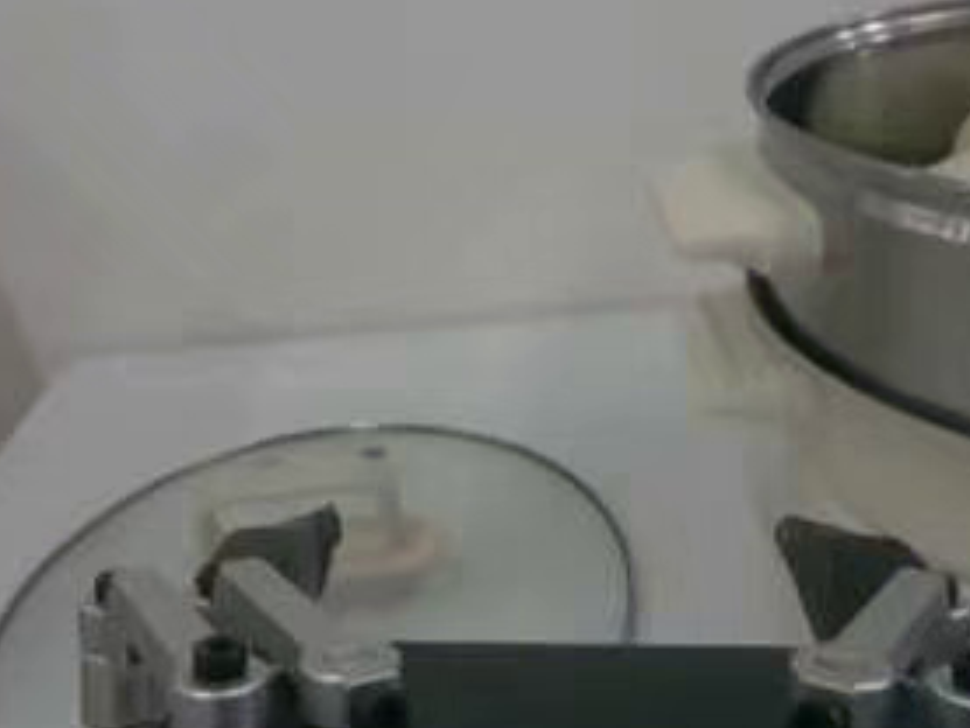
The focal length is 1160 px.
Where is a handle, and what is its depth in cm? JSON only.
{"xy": [740, 218], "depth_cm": 36.1}
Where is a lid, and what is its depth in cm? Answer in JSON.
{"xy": [485, 551], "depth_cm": 52.5}
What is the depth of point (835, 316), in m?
0.351
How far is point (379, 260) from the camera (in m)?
0.743
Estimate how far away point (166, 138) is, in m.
0.709
